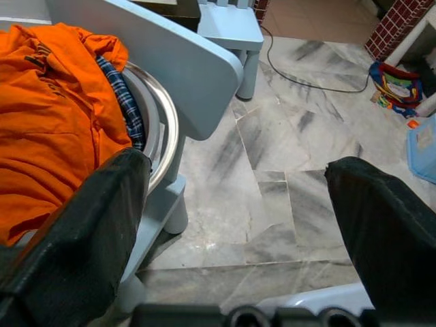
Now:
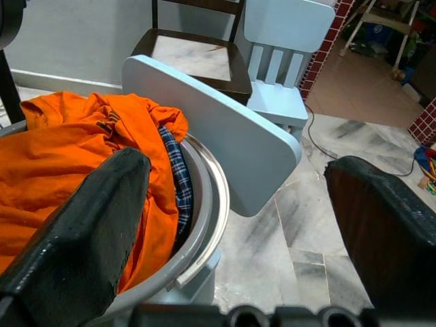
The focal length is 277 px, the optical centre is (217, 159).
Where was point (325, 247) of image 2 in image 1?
[286, 166]
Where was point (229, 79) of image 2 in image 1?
[175, 2]
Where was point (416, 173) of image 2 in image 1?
[370, 88]
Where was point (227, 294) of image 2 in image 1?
[200, 217]
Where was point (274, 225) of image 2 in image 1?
[239, 151]
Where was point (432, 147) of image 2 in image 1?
[385, 61]
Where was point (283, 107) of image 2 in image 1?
[238, 31]
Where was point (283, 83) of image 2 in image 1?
[236, 4]
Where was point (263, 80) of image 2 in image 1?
[215, 2]
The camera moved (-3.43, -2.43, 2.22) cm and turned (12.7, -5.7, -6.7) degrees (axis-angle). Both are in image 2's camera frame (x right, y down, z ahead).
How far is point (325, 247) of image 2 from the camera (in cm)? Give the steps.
Same point in image 1: (286, 166)
Lens distortion: small
With the camera's turn undone = (286, 166) rotated by (-12.7, 5.7, 6.7) degrees = (314, 240)
Parallax in x = 314 − 325 = -11 px
Pixels from centre = 314 − 217 = 97 px
Depth = (focal length × move right − pixels from centre × move ahead) ÷ parallax = (277 × (-3.43) − 97 × 2.22) ÷ (-11) = (-950.11 − 215.34) ÷ (-11) = -1165.45 ÷ (-11) = 106.0 cm
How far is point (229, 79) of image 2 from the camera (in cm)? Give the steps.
Same point in image 1: (175, 2)
Lens distortion: small
With the camera's turn undone = (175, 2) rotated by (-12.7, 5.7, 6.7) degrees = (219, 74)
Parallax in x = 219 − 229 = -10 px
Pixels from centre = 219 − 217 = 2 px
Depth = (focal length × move right − pixels from centre × move ahead) ÷ parallax = (277 × (-3.43) − 2 × 2.22) ÷ (-10) = (-950.11 − 4.44) ÷ (-10) = -954.55 ÷ (-10) = 95.5 cm
